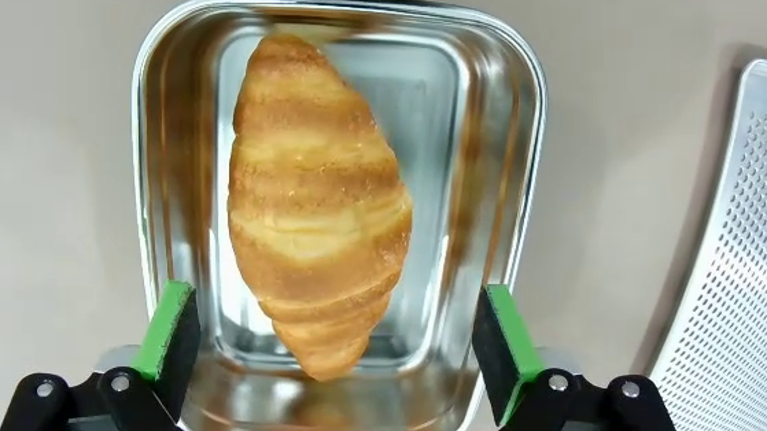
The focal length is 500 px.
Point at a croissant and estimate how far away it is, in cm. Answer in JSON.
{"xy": [317, 202], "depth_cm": 16.0}
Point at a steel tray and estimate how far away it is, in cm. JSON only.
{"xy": [516, 102], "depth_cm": 15.4}
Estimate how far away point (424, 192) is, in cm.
20.6
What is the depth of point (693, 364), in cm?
25.1
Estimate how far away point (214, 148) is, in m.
0.20
